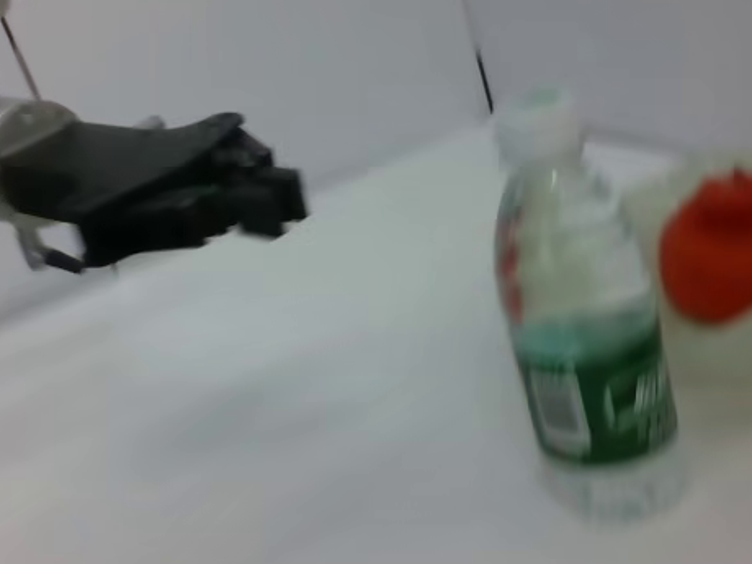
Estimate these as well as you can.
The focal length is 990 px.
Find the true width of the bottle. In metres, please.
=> 0.055 m or so.
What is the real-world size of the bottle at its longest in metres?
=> About 0.173 m, I think.
